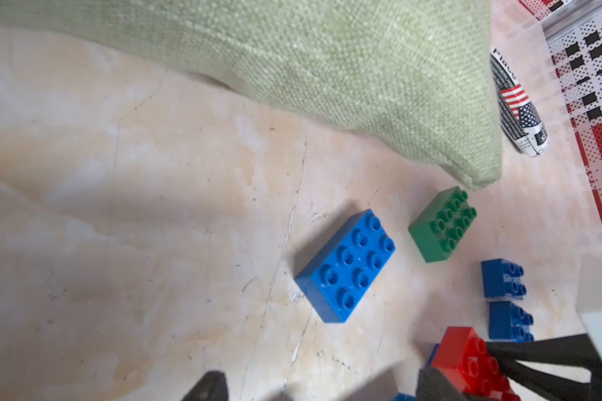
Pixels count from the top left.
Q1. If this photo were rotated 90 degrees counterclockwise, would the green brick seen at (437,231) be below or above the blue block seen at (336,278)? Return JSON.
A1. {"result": "above"}

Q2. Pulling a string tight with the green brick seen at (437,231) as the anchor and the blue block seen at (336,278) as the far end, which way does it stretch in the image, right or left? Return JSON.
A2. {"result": "left"}

